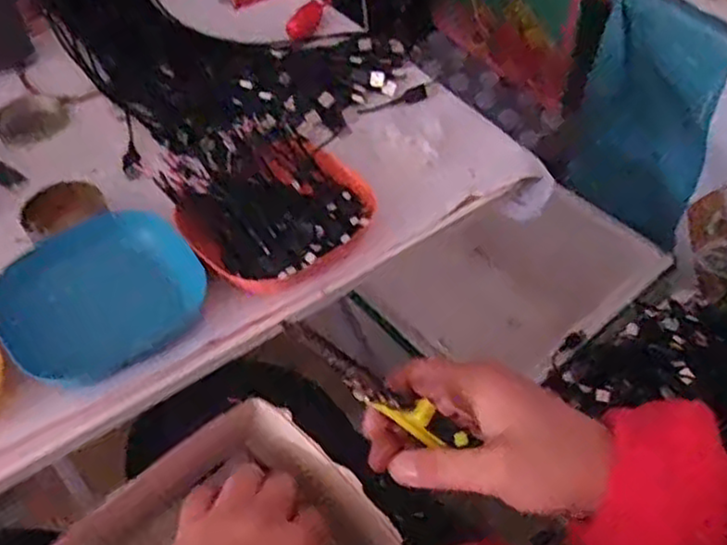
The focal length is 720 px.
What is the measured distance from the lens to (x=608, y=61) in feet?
2.752

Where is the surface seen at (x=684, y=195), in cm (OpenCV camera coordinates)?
(38.3, -9.1, 84.6)

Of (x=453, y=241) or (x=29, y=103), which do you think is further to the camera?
(x=453, y=241)

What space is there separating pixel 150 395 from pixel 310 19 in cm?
42.9

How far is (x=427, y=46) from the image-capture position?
1.260 m

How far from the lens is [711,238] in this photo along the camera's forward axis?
33.18 inches

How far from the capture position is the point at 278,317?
0.533 m

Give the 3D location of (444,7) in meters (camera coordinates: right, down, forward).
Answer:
(0.133, -0.432, 1.187)

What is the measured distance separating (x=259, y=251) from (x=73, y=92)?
0.331 meters

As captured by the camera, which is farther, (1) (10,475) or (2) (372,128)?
(2) (372,128)

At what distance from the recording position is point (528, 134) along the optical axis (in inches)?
41.79

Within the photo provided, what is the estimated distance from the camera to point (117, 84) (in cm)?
72.2

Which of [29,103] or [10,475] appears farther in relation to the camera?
[29,103]

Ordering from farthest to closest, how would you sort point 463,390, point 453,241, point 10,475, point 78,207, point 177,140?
point 453,241 → point 177,140 → point 78,207 → point 10,475 → point 463,390

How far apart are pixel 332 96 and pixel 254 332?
260mm

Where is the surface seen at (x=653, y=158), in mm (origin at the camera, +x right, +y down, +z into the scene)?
(348, -137, 857)

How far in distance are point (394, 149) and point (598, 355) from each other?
340 millimetres

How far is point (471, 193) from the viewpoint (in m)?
0.594

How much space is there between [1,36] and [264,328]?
468mm

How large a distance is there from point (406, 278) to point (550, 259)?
0.712 feet

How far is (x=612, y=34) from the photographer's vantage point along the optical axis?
0.813 metres

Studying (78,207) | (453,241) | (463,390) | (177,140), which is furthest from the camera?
(453,241)

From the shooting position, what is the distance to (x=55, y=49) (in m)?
0.770
